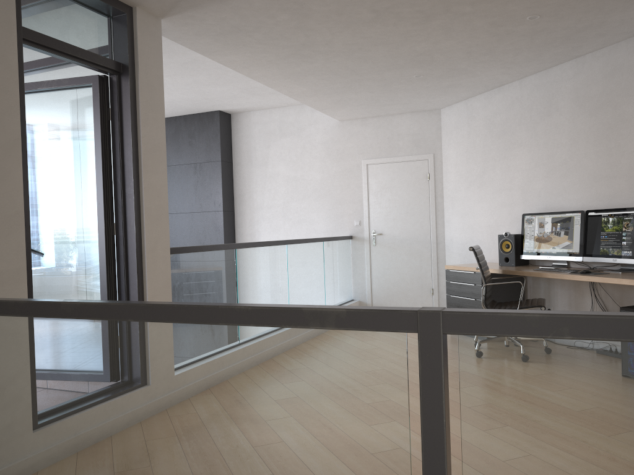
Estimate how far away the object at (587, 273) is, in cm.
456.5
